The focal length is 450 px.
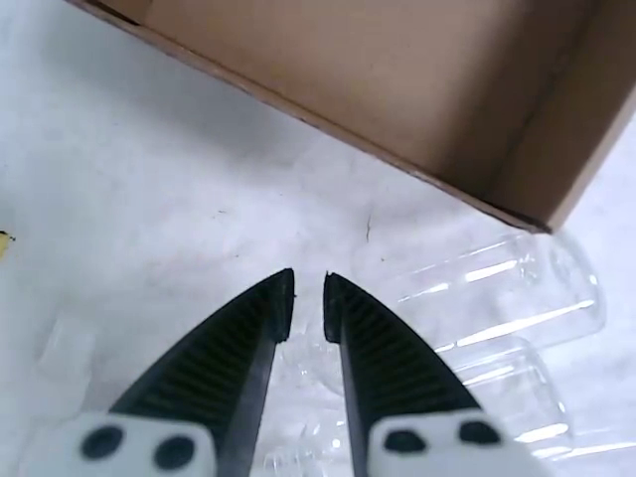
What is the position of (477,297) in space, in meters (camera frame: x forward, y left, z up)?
(0.187, -0.062, -0.025)

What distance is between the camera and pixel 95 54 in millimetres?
169

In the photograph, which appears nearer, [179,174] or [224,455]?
[224,455]

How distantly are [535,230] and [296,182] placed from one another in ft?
0.30

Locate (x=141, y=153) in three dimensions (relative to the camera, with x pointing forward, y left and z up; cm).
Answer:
(17.6, 7.3, 3.3)

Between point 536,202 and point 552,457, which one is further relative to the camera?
point 552,457

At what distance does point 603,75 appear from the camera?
0.444 feet

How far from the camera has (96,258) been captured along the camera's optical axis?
0.18 m

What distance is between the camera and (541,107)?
171mm

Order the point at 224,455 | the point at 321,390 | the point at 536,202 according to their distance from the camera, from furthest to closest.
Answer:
the point at 321,390 > the point at 536,202 > the point at 224,455

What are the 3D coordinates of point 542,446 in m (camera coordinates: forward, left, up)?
(0.198, -0.095, -0.092)

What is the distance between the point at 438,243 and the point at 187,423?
129 mm

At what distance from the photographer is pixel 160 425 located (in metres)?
0.08

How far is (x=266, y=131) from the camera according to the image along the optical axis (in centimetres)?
17.5

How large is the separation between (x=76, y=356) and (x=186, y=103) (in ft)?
0.39

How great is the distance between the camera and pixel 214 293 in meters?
0.19

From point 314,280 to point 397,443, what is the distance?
11.4 cm

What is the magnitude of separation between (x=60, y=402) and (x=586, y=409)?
0.23 metres

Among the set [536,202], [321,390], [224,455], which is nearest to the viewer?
[224,455]

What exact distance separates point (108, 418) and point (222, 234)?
111mm

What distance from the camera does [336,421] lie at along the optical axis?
198 mm

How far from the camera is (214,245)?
18.4 cm
